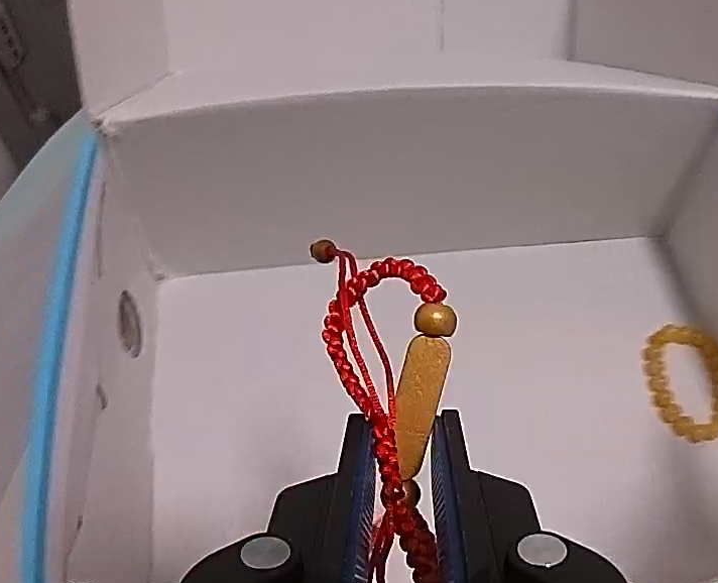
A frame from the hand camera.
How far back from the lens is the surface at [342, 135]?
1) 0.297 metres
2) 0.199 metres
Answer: 1
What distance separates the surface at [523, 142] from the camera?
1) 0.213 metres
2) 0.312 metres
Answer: 2
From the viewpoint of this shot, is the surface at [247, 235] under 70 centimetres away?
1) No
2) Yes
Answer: 2
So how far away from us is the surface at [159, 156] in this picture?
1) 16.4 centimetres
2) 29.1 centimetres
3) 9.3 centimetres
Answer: 2
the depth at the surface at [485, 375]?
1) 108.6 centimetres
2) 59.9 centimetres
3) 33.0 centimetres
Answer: 3
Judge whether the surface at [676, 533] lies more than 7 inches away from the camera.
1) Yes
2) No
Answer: 1
